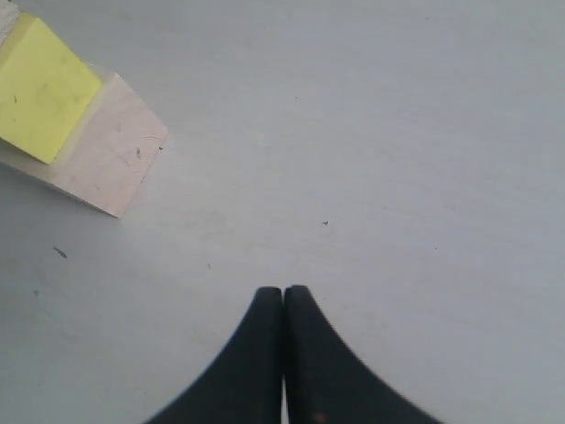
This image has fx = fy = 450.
Measured from the camera, the yellow cube at (36, 85) is 9.2 inches away.
Of pixel (364, 113) and pixel (60, 43), the lower depth value goes to pixel (60, 43).
Going straight from pixel (364, 113) to pixel (97, 418) covers 10.8 inches.
Between pixel (97, 418) and pixel (292, 386), the one more in the foreground is pixel (292, 386).
